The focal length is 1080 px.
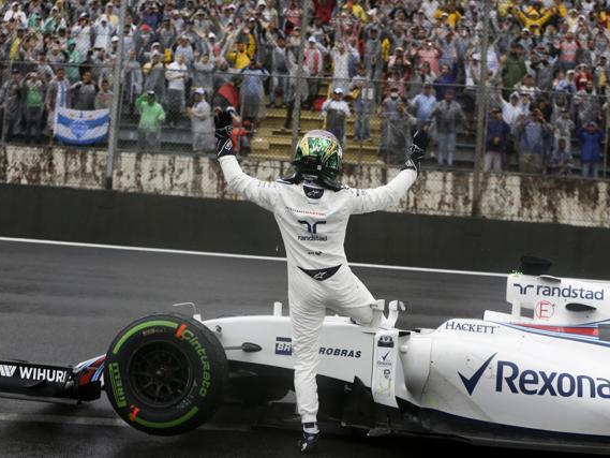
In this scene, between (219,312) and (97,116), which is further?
(97,116)

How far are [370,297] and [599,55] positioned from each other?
9.64 metres

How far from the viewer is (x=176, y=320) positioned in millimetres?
6502

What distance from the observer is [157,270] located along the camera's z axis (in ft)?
43.4

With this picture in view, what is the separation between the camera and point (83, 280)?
12337 mm

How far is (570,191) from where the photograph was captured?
14.8 m

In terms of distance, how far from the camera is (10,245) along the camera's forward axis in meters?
14.6

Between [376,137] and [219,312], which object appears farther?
[376,137]

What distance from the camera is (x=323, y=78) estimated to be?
14.7 meters

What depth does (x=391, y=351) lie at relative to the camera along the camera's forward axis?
6412 millimetres

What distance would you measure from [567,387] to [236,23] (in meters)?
11.8

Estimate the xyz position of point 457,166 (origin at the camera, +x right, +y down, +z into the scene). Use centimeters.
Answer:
(211, -86, 1490)

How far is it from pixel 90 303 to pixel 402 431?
5.40 metres

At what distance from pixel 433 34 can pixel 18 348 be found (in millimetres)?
8969

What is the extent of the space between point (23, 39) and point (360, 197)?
10198mm

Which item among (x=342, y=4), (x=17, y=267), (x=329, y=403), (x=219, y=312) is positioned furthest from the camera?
(x=342, y=4)

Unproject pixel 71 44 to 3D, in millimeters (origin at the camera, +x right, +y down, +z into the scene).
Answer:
(-3396, -2679, 15684)

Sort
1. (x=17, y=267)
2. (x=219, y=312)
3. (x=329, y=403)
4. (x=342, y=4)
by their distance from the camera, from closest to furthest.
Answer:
1. (x=329, y=403)
2. (x=219, y=312)
3. (x=17, y=267)
4. (x=342, y=4)

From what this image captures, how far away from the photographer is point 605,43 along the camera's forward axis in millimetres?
15175

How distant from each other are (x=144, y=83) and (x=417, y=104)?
12.5 feet

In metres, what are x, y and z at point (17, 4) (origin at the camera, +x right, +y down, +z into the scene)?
(-4.33, -3.38, 16.29)

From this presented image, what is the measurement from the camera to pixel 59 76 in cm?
1520

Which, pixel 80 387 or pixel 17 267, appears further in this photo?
pixel 17 267
